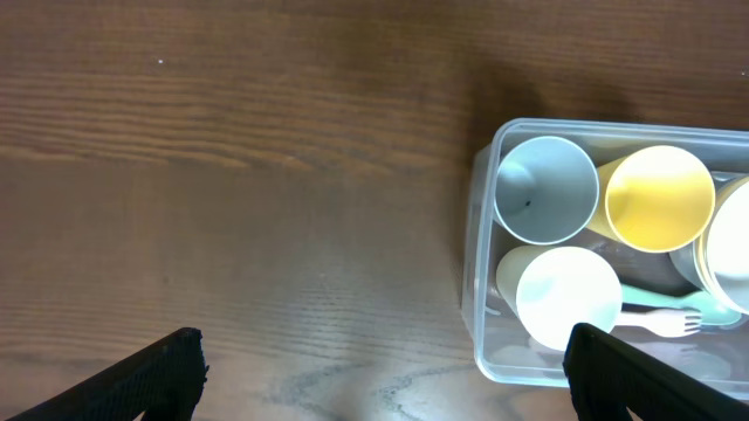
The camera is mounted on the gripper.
Prompt: Operator question: is the container at pixel 708,354 to the gripper's left in this view?
Response: no

Prompt: how far forward must the claw go to be level with the container at pixel 708,354
[cm] Tell me briefly.
Response: Around 20 centimetres forward.

Prompt: Based on the wrist camera, what up or down move of the end effector aligns it with the container at pixel 708,354 (cm)? Tell me briefly.
Response: 22 centimetres down relative to the gripper axis.

